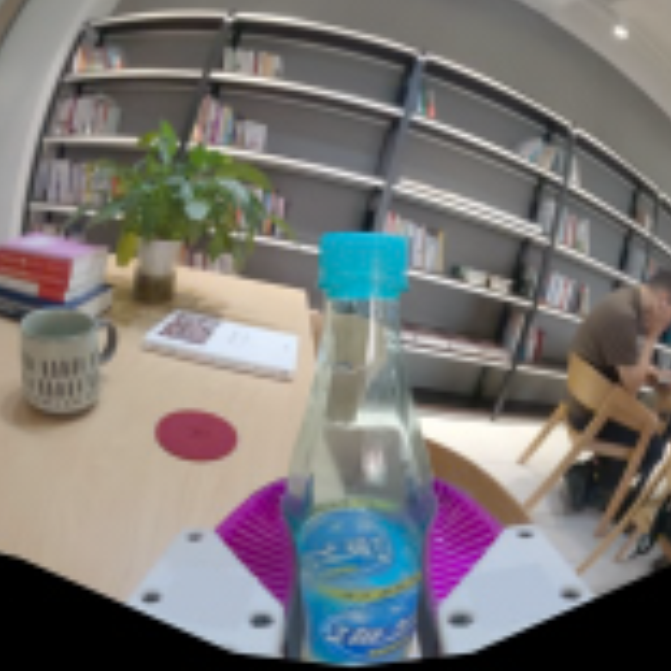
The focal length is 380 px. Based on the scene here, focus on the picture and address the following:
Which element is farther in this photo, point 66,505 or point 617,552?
point 617,552

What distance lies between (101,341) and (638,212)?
345.7 cm

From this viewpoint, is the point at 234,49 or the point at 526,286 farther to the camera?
the point at 526,286

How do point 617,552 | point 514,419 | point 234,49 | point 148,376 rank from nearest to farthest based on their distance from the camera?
point 148,376
point 617,552
point 234,49
point 514,419

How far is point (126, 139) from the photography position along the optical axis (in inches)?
62.84

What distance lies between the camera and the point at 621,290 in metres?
1.218

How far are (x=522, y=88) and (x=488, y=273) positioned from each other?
136.2 centimetres

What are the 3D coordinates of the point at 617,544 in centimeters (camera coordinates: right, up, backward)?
(128.6, -99.1, -114.1)

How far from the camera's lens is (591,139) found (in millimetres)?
1777

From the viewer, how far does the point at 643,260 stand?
91.86 inches

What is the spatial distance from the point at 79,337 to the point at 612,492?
202.6 cm

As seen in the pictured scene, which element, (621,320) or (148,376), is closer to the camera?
(148,376)

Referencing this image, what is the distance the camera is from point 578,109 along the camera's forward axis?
1.959 m

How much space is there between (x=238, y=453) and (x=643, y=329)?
4.959 ft

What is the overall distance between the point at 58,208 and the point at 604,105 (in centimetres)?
391.4

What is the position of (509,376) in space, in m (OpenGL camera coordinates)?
(1.114, -0.268, -2.229)

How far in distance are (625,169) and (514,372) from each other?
5.904ft

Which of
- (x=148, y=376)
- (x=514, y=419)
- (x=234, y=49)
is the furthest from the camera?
(x=514, y=419)

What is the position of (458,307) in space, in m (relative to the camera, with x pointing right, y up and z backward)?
(0.809, 0.184, -2.397)

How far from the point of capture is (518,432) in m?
2.233

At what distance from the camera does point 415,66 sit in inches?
64.37

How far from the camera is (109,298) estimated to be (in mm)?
615

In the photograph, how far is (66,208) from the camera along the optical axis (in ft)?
5.378
